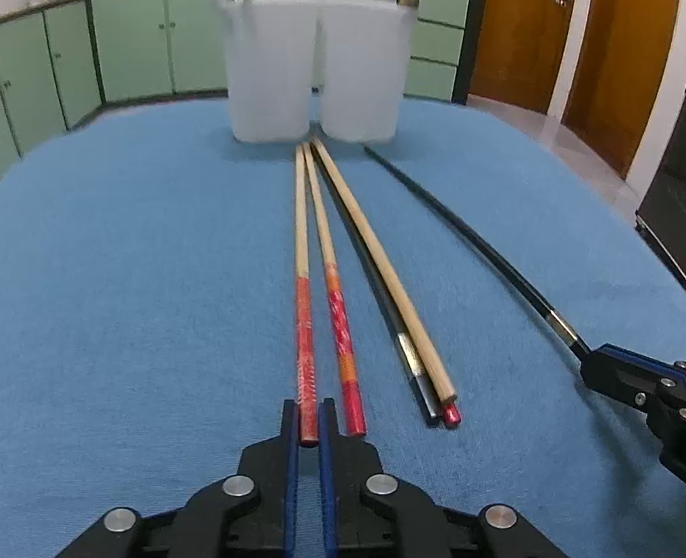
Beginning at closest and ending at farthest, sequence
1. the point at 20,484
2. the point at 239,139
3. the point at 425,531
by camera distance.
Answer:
the point at 425,531 → the point at 20,484 → the point at 239,139

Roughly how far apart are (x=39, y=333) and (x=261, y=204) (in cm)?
15.2

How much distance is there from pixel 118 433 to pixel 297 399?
0.073 m

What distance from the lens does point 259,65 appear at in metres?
0.250

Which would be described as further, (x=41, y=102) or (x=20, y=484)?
(x=41, y=102)

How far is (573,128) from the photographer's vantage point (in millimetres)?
2359

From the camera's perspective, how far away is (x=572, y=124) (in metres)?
2.377

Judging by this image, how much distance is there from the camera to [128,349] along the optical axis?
0.487 feet

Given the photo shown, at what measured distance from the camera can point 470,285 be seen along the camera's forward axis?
201 millimetres

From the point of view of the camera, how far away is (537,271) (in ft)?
0.716

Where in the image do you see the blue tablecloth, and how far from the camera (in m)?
[88, 293], 0.169 m

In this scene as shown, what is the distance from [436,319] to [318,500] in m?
0.101

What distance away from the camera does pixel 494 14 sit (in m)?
2.005

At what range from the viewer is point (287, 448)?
9.3cm

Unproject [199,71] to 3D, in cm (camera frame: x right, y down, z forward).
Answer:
(-75.3, -116.1, 179.1)

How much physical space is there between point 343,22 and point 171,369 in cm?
25.6

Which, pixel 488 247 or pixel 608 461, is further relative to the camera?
pixel 488 247

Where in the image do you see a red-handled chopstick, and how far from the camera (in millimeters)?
(303, 316), 165 millimeters

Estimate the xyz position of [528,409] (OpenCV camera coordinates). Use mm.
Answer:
(83, 55, 149)
